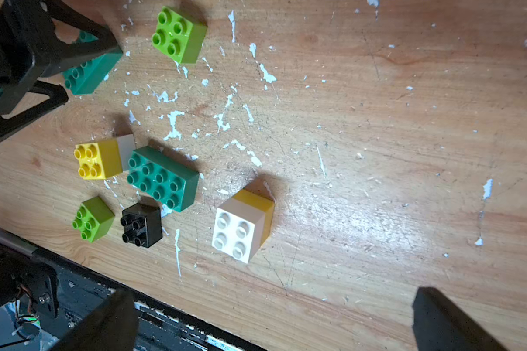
Q1. Does the lime brick at (179, 34) fit in 0.62 inches of space side to side?
a) Yes
b) No
A1. b)

Q2. The lime brick at (179, 34) is how far from the camera?
a) 9 inches
b) 14 inches
A2. a)

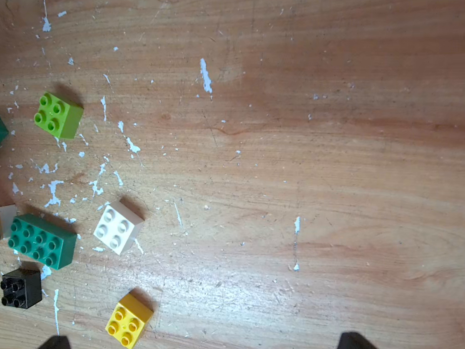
Q3. The yellow brick at (130, 316) is how far from the camera?
a) 10 inches
b) 15 inches
c) 23 inches
d) 35 inches
A3. a)

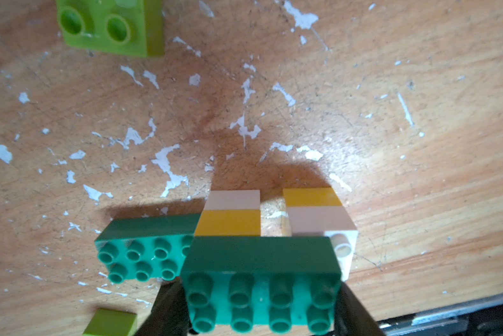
Q4. The long dark green body brick at (253, 280) is how far from the camera?
a) 3 inches
b) 2 inches
A4. a)

